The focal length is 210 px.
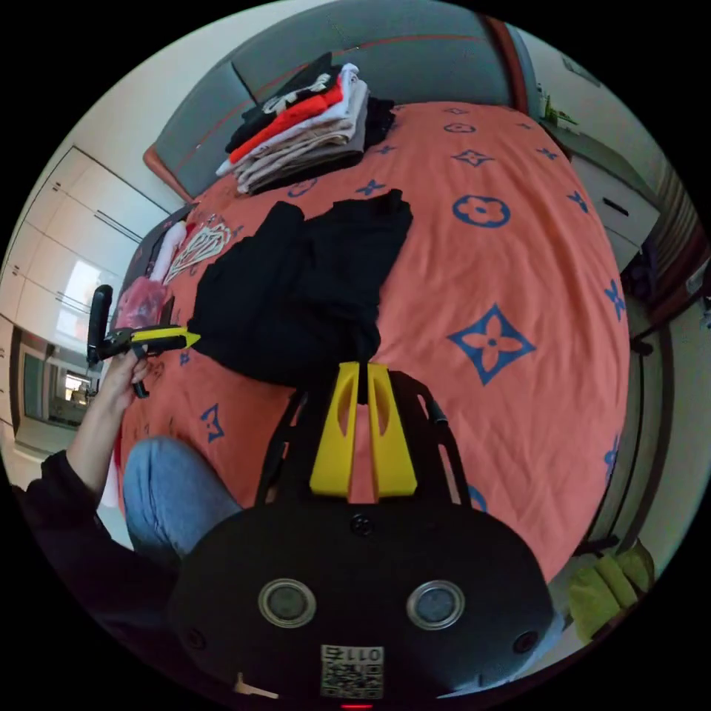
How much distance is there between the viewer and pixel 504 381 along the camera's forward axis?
15.9 centimetres

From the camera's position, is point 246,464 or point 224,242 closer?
point 246,464

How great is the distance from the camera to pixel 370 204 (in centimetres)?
25.2

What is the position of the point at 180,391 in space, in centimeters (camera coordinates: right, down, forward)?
(-38.5, 6.5, 35.5)

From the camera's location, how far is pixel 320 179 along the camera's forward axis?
36.1 cm

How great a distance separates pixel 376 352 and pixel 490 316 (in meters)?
0.12

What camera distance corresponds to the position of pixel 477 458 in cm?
15.4

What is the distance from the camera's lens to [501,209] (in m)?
0.19

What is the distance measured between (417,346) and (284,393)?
0.17 meters

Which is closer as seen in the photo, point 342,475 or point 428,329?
point 342,475

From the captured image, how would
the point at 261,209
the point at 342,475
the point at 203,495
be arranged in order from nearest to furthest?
1. the point at 342,475
2. the point at 203,495
3. the point at 261,209

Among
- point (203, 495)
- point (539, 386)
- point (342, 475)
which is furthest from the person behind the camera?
point (203, 495)

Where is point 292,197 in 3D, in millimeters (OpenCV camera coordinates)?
(-149, -377, 377)

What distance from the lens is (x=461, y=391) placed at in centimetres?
17.3

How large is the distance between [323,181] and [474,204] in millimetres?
329

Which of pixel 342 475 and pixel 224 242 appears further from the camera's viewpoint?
pixel 224 242

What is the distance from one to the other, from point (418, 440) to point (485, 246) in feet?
0.78

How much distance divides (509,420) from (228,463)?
36.6 cm

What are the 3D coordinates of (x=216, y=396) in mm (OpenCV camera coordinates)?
(-237, 59, 302)

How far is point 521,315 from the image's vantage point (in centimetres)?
16.3

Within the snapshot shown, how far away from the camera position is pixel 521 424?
5.66 inches

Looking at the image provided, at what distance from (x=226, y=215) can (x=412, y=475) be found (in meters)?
0.82

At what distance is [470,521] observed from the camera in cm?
4.2
